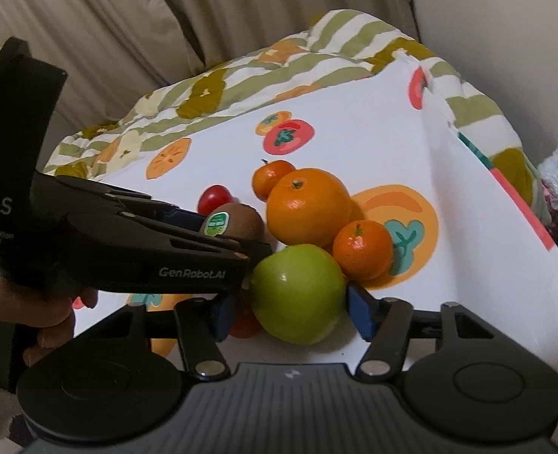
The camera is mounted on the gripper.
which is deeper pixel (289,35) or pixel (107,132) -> pixel (107,132)
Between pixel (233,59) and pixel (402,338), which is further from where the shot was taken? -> pixel (233,59)
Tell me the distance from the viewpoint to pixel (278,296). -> 4.8 inches
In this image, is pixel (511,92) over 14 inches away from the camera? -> yep
